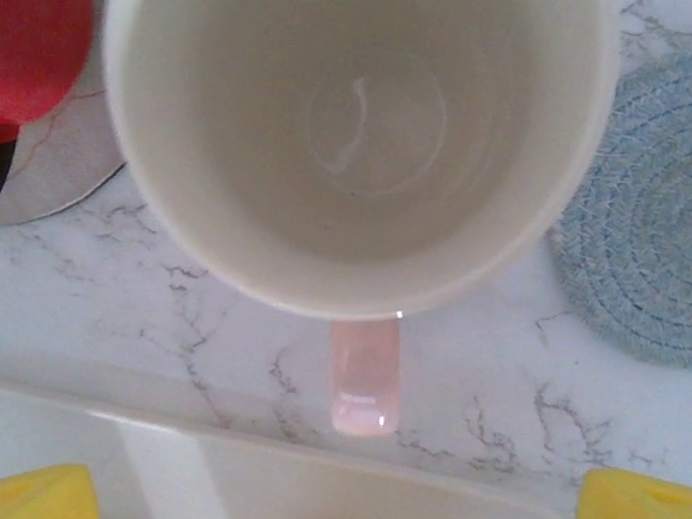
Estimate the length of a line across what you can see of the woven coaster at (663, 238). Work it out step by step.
Physical span ≈ 10.4 cm
Opposite edges: (663, 60), (663, 363)
Span in the image = 363 - 60 = 303 px
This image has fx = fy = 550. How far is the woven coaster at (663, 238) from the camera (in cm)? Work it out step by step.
Distance from the camera = focal length · physical span / span in the image = 550 · 10.4 / 303 = 18.9 cm
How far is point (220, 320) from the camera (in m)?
0.21
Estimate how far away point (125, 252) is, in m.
0.21
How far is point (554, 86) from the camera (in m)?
0.09
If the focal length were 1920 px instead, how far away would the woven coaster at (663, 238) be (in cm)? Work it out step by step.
Distance from the camera = focal length · physical span / span in the image = 1920 · 10.4 / 303 = 65.9 cm
